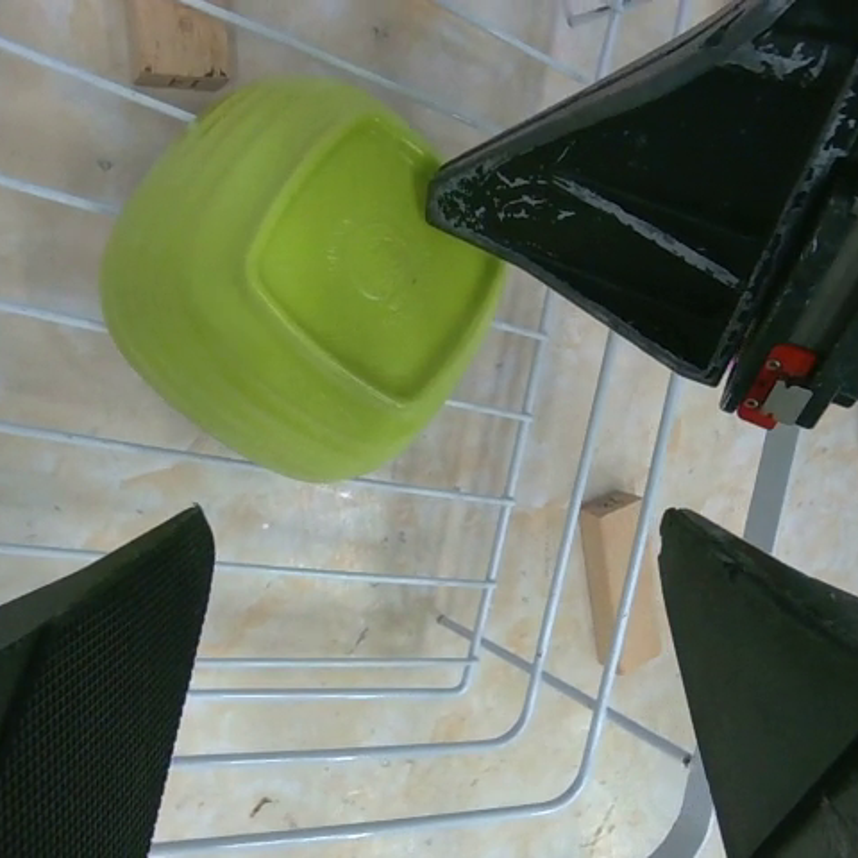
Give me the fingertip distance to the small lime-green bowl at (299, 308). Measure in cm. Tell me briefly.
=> Around 6.3 centimeters, I'd say.
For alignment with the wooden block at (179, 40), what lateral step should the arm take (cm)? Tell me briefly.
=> About 7.1 centimeters left, I think.
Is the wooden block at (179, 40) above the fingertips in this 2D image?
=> Yes.
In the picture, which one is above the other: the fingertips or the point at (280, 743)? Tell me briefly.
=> In the picture, the fingertips are above the point at (280, 743).
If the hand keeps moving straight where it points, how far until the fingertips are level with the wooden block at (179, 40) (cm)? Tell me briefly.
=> Around 13.6 centimeters forward.
